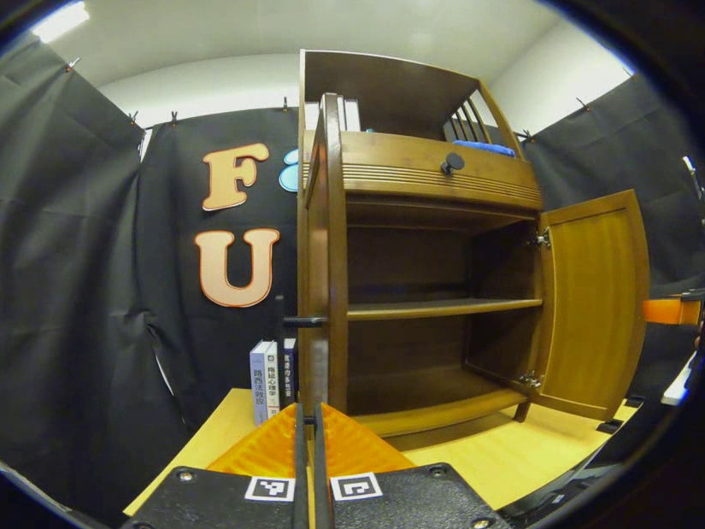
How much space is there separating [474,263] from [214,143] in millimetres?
1092

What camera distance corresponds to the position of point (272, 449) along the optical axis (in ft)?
0.262

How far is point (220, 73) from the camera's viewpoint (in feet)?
3.553

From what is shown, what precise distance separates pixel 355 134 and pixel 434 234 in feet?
1.660

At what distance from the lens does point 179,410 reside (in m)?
0.757

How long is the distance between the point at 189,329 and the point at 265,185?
27.00 inches

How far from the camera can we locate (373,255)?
81.0 cm

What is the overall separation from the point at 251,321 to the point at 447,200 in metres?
0.793

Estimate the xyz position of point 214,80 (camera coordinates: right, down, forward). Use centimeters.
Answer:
(-70.1, -119.0, 105.7)

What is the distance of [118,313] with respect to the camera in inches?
24.49

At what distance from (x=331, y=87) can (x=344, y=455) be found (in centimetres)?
95.4

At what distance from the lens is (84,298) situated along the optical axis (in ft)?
1.589

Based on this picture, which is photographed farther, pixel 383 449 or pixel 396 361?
pixel 396 361

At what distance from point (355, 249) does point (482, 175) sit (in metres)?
0.432

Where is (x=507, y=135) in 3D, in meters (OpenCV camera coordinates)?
(0.441, -0.391, 0.584)

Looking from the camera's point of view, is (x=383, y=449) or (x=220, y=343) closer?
(x=383, y=449)

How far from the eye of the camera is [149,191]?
2.668 ft

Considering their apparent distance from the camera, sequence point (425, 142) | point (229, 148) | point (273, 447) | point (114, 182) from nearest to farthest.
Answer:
point (273, 447), point (425, 142), point (114, 182), point (229, 148)

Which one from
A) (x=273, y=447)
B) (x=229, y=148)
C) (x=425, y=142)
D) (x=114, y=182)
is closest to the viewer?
(x=273, y=447)

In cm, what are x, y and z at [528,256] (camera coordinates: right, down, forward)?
(43.6, -2.3, 57.2)

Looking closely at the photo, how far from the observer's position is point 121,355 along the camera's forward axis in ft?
1.916

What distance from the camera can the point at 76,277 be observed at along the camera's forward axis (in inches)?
18.26

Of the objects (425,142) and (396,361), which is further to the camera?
(396,361)
